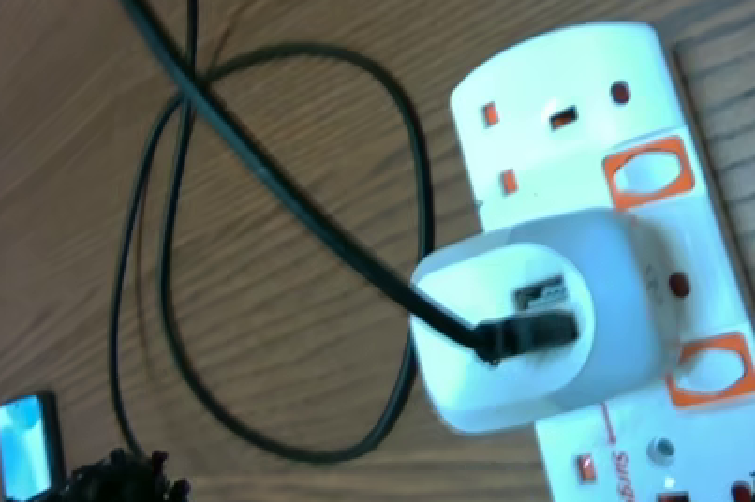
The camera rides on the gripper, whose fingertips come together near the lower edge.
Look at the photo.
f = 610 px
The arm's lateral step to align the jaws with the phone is 29.1 cm to the left.
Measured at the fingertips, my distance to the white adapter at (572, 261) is 6.1 cm.
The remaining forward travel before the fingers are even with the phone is 24.9 cm.
